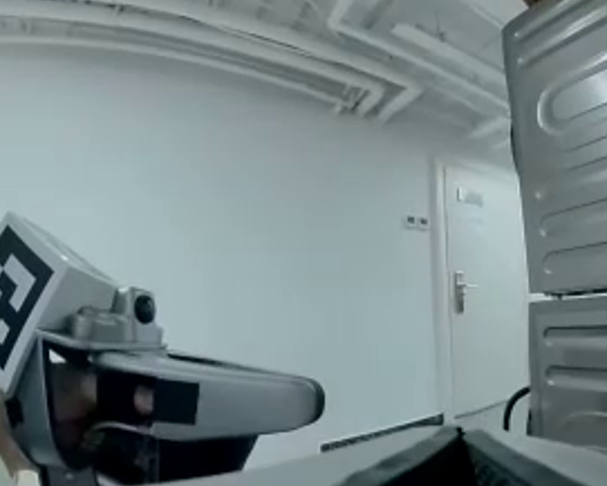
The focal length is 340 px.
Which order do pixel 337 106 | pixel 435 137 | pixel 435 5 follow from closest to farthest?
pixel 435 5 → pixel 337 106 → pixel 435 137

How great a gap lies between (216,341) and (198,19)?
1609mm

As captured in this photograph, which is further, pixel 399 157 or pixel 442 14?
pixel 399 157

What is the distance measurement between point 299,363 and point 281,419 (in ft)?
6.140

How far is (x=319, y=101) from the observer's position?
87.95 inches

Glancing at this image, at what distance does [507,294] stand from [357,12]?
2.317 m

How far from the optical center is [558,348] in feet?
1.871

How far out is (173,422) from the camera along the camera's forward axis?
15.4 cm

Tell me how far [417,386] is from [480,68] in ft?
6.984

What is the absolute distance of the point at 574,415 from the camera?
20.08 inches

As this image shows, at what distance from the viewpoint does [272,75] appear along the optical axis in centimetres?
204.4

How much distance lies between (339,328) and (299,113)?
4.439ft

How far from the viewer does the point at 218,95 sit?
2054 mm

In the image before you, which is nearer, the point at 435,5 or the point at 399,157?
the point at 435,5

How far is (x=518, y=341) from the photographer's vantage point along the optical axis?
2.370m

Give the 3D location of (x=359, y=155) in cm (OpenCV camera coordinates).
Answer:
(34.8, -58.5, 225.2)

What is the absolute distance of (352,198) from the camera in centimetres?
218.9

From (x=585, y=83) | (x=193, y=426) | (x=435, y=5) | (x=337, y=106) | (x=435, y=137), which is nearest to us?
(x=193, y=426)

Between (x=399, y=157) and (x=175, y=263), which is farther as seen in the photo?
(x=399, y=157)

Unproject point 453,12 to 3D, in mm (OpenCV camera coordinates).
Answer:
(737, -1362, 1627)

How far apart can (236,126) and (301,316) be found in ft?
3.765

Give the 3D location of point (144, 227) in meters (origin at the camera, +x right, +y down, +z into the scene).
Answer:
(-0.816, -0.081, 1.843)

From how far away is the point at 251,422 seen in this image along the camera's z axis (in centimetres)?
15.4
